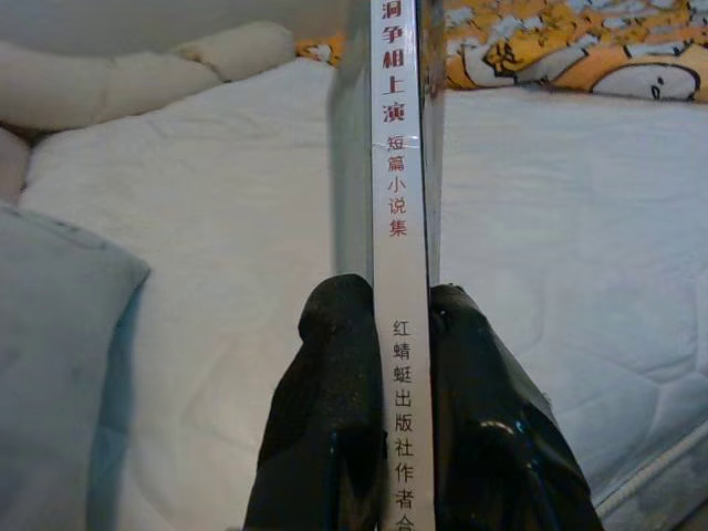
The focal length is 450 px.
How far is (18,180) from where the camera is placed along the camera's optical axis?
32.33 inches

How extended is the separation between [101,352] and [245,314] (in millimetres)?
122

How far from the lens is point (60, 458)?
0.270 metres

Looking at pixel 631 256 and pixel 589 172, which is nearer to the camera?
pixel 631 256

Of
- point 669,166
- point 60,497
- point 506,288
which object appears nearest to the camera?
point 60,497

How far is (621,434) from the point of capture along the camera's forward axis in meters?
0.343

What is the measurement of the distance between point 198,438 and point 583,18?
3.904 feet

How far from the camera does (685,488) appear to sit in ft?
1.261

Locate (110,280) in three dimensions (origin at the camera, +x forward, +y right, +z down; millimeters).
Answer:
(419, -231, 14)

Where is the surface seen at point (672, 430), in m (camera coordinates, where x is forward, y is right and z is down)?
(0.354, 0.245, 0.129)

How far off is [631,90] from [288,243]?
57.0cm

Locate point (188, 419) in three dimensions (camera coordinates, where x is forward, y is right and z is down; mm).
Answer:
(344, -130, 118)

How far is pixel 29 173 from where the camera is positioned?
85.0 centimetres

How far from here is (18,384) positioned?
26.5 centimetres

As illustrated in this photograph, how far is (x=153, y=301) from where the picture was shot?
469mm

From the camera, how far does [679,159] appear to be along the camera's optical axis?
54.7 centimetres

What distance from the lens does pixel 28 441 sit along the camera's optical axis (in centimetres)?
25.1

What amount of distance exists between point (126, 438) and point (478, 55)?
2.613 ft

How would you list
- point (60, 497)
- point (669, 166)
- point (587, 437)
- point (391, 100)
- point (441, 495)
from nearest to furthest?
point (441, 495) < point (391, 100) < point (60, 497) < point (587, 437) < point (669, 166)

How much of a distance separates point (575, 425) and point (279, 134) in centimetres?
66.3

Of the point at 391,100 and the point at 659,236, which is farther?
the point at 659,236

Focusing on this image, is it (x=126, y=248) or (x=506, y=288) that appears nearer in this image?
(x=506, y=288)

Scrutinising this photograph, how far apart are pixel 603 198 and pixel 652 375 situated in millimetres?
226
